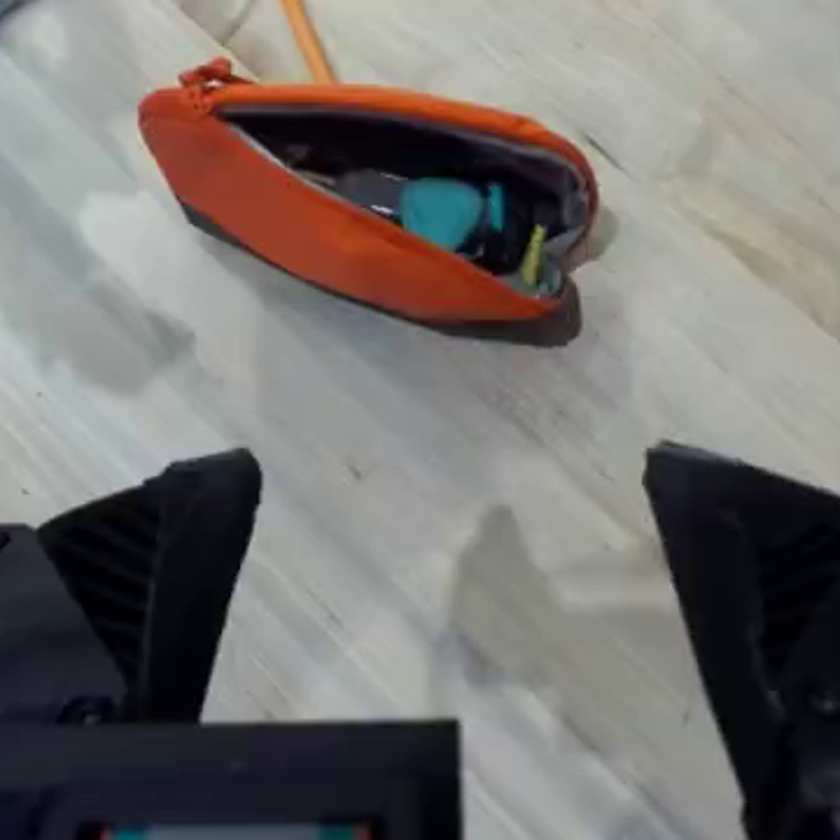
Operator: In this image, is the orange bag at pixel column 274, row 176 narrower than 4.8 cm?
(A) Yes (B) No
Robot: B
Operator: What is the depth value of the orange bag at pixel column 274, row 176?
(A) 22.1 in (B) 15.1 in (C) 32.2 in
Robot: B
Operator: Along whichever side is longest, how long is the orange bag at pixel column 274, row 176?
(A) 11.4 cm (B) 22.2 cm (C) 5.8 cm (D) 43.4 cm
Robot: B
